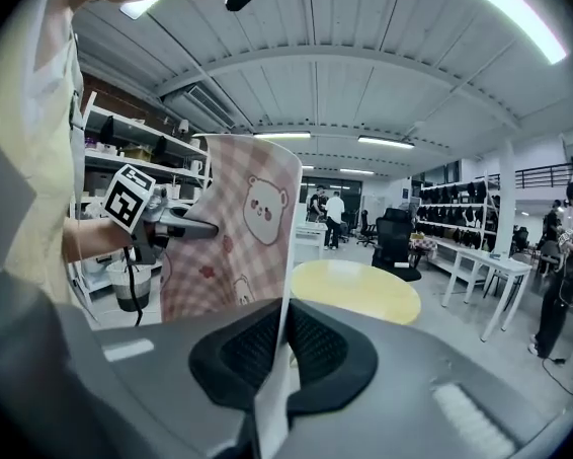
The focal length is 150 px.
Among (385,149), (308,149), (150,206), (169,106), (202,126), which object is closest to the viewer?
(150,206)

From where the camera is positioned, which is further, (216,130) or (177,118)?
(216,130)

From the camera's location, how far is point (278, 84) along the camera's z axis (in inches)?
68.42

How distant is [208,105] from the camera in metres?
1.898

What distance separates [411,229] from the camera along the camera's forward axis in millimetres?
1663

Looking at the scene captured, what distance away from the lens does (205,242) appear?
25.5 cm

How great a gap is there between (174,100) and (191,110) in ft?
1.341

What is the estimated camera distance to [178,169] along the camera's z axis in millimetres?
1770

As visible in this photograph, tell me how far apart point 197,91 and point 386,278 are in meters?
3.019

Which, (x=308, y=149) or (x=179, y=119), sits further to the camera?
(x=308, y=149)

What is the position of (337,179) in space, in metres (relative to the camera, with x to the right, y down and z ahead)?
(1.951, -1.889, 5.454)

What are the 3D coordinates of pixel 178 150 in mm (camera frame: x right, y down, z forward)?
(-1775, -1269, 2016)

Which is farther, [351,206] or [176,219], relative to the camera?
[351,206]

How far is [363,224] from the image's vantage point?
465.1 cm

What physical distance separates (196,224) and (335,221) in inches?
143.35

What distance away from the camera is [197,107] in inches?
74.55

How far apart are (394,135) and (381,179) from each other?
2990 mm

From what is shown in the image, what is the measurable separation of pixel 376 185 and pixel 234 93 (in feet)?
18.356

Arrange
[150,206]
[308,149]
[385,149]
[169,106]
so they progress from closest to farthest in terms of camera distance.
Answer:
[150,206]
[169,106]
[385,149]
[308,149]

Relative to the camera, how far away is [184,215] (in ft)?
0.776

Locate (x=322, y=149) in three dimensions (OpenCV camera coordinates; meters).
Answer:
(1.090, -2.434, 4.218)

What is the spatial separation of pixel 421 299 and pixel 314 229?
1.795 meters

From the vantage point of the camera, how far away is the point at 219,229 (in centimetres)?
25.7
